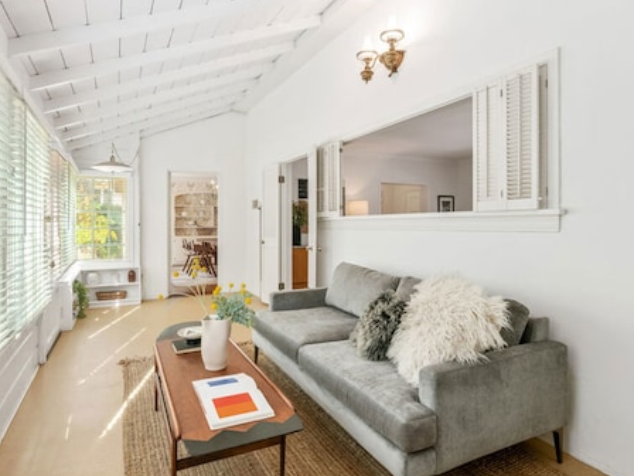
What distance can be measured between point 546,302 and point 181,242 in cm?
811

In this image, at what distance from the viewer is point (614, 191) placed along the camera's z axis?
1.94m

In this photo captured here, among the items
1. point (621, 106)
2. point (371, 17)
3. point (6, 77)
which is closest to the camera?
point (621, 106)

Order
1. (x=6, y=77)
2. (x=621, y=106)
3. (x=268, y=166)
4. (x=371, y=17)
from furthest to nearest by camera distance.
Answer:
(x=268, y=166) > (x=371, y=17) > (x=6, y=77) > (x=621, y=106)

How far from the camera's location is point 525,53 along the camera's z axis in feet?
7.52

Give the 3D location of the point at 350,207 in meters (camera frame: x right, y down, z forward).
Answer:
(0.54, -0.52, 6.75)

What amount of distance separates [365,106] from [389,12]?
0.77m

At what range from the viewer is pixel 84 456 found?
2.08m

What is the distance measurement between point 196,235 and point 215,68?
5.72 m

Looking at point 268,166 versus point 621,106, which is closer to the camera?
point 621,106

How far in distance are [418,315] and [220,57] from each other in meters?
3.15

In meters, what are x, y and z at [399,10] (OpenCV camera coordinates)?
(0.65, -1.82, 3.21)

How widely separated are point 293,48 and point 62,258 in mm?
3666

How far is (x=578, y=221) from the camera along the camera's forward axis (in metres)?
2.09

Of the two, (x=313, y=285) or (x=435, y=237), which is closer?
(x=435, y=237)

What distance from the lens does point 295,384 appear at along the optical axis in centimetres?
304

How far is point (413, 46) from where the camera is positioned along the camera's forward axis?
3069mm

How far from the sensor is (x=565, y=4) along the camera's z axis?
2.10m

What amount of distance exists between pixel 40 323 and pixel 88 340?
85 cm

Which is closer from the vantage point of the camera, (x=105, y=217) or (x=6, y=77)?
(x=6, y=77)

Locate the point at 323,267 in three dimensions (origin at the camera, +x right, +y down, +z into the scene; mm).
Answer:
(60, 317, 4494)

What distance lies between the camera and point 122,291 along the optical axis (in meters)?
5.79

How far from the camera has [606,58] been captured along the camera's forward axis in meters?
1.95
